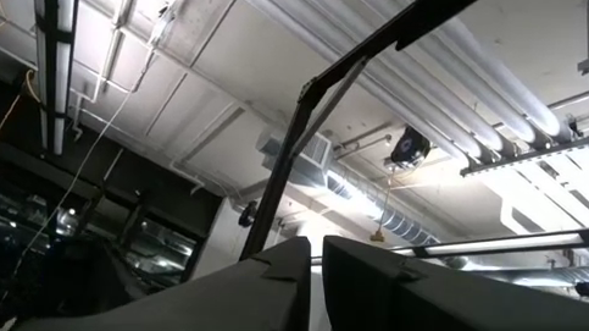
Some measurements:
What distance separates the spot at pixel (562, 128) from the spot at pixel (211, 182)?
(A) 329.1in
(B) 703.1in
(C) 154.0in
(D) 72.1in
C
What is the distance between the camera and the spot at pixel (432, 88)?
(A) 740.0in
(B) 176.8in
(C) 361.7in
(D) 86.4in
D
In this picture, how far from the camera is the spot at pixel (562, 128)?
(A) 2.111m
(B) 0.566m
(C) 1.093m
A
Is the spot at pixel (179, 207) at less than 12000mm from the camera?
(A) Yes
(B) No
A
